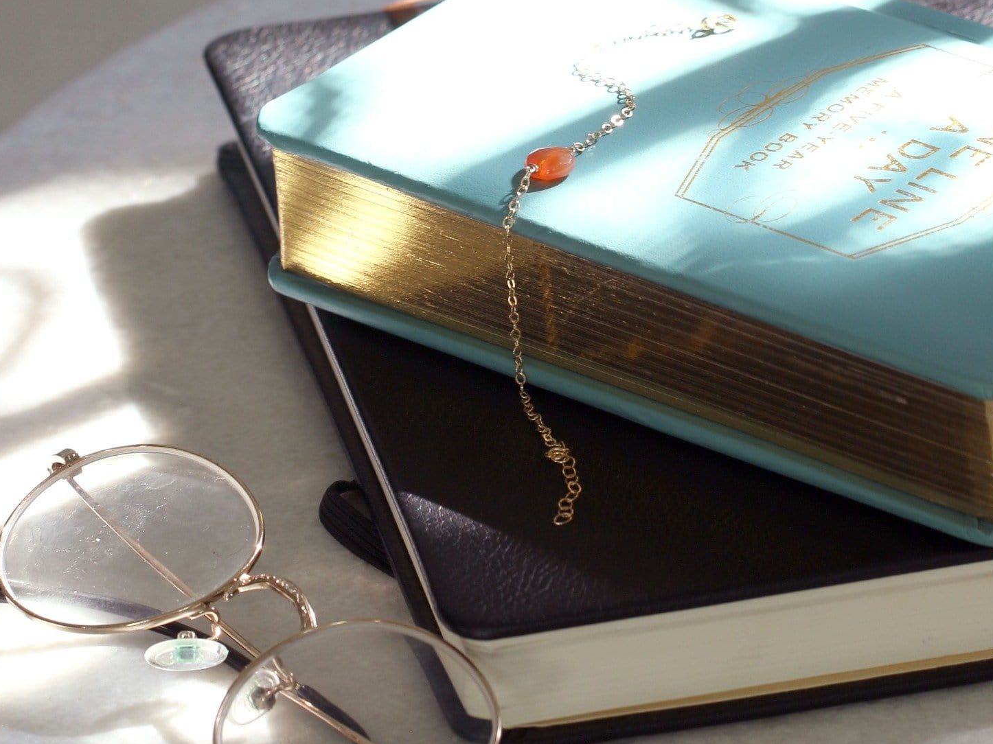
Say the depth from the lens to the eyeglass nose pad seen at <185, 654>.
42.2 cm or so.
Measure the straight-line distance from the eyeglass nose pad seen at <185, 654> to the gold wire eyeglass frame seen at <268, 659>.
I'd say 2.1 cm.
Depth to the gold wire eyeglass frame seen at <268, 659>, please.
About 40.9 cm.
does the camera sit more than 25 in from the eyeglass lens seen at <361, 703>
No
